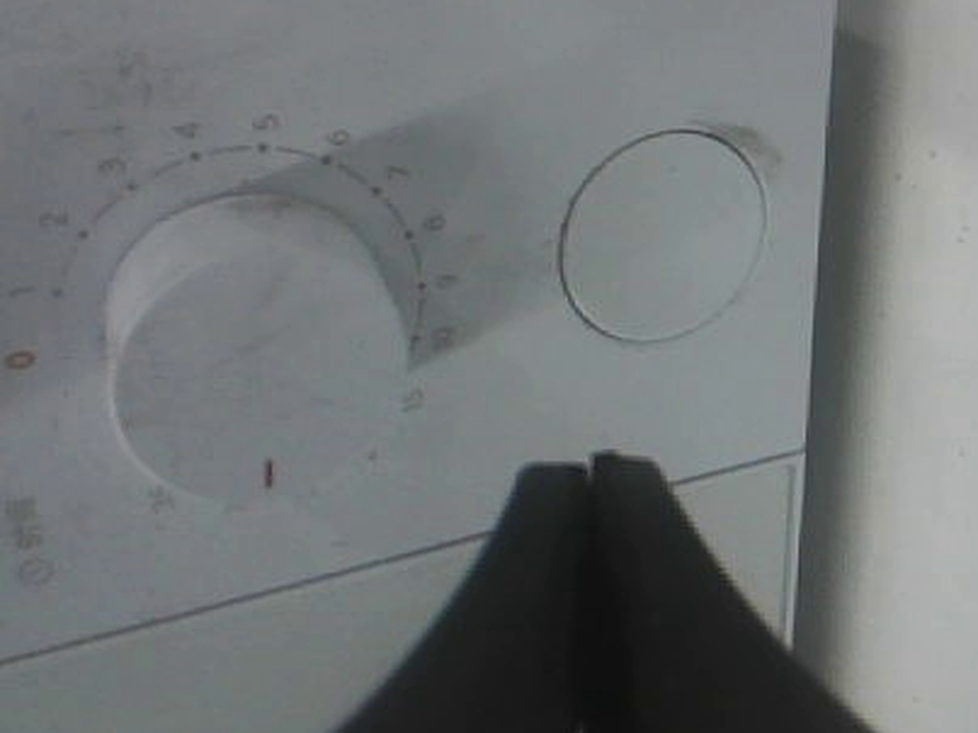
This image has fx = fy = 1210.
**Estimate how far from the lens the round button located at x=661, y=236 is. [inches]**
7.3 in.

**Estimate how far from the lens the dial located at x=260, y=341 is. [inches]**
5.8 in.

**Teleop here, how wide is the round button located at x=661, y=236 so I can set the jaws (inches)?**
That'd be about 1.3 in.

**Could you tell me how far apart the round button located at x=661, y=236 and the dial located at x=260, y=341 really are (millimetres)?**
65 mm or so.

